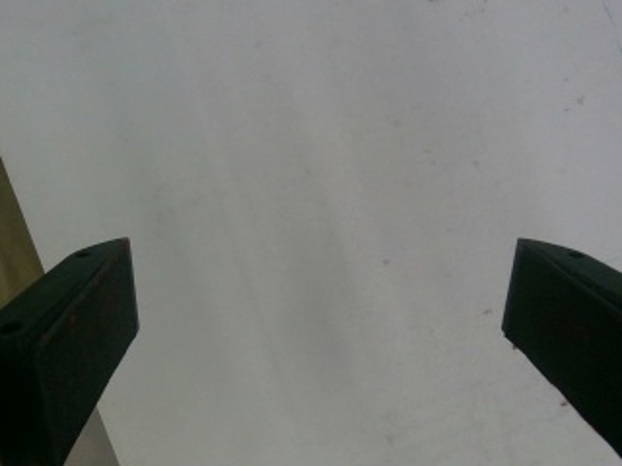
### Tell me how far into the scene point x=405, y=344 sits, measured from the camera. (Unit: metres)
I'd estimate 0.221 metres.

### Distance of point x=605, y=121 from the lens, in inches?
Roughly 8.5 inches.

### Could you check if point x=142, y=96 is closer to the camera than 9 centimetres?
no

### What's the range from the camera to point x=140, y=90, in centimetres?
Somewhere near 20.0 centimetres.

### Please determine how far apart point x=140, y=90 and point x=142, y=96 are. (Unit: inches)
Estimated: 0.1 inches.

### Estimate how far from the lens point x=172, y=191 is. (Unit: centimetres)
20.6 centimetres.

